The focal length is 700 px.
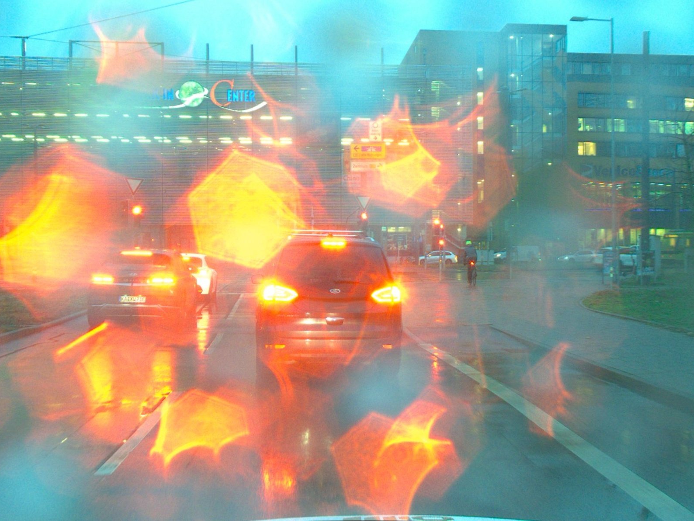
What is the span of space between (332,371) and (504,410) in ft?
6.59

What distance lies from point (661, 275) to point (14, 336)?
2715cm

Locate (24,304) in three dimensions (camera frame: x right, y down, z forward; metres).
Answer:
(-8.59, 1.12, 18.84)

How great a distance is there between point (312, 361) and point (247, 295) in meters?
1.03

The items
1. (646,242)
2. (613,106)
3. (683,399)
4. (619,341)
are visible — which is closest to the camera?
(683,399)

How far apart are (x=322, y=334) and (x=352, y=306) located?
0.48 m

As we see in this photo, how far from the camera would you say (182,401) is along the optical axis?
24.5 ft

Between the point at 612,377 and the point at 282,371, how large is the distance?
4403 millimetres

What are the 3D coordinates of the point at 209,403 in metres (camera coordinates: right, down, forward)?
(-1.48, 1.47, 7.61)

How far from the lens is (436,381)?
8122mm

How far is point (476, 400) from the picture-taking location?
7.69 m

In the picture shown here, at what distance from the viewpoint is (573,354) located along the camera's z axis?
34.8 feet

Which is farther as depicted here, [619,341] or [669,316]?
[669,316]

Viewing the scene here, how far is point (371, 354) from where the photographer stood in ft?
26.7

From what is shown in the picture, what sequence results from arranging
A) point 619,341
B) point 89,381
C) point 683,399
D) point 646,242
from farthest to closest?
point 646,242
point 89,381
point 619,341
point 683,399

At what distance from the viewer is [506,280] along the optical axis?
31.2 metres

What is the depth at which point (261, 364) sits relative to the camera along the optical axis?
26.3ft

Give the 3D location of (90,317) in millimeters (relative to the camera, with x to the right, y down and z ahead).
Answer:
(-5006, 1060, 13806)

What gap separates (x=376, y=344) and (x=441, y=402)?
3.17 ft

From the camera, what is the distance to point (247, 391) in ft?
25.8

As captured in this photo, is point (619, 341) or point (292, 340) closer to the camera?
point (292, 340)

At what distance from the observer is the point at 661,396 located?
792cm

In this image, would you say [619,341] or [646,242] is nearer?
[619,341]
